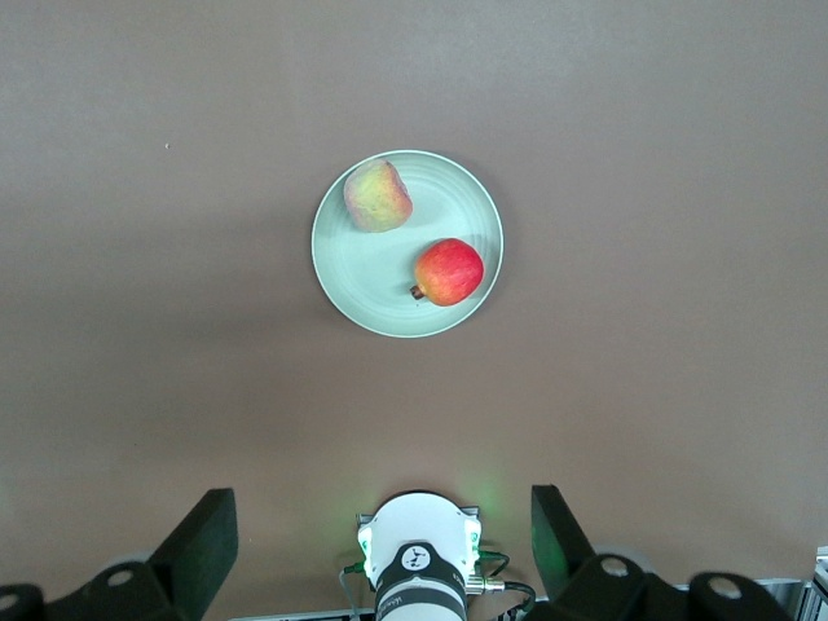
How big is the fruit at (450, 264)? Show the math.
Physical size: about 7.5 cm
Opposite edges: (439, 304), (458, 239)
Apparent size = sqrt((458 - 439)^2 + (304 - 239)^2) = 68 px
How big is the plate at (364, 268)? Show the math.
Physical size: about 22.4 cm
Opposite edges: (312, 243), (502, 243)
Apparent size = 502 - 312 = 190 px
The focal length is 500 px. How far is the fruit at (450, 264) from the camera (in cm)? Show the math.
Distance = focal length * physical size / apparent size = 500 * 7.5 / 68 = 55.1 cm
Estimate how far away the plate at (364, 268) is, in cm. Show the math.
Distance = focal length * physical size / apparent size = 500 * 22.4 / 190 = 58.9 cm
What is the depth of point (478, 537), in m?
0.76
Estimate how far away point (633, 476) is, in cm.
74.1
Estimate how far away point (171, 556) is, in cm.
11.4
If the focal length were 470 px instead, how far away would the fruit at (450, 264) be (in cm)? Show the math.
Distance = focal length * physical size / apparent size = 470 * 7.5 / 68 = 51.8 cm
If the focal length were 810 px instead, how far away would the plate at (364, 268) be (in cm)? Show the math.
Distance = focal length * physical size / apparent size = 810 * 22.4 / 190 = 95.5 cm
